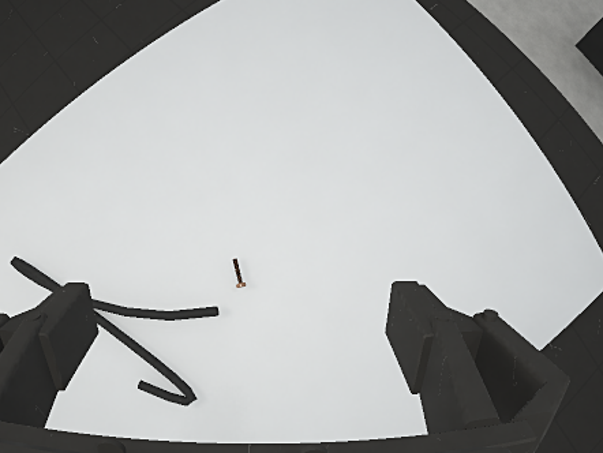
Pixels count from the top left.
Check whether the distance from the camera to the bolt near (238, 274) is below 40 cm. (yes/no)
yes
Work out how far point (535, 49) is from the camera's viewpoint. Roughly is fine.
128 cm
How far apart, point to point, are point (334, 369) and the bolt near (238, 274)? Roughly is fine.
8 cm
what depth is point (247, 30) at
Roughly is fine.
27 cm
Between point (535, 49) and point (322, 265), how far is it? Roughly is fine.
150 cm
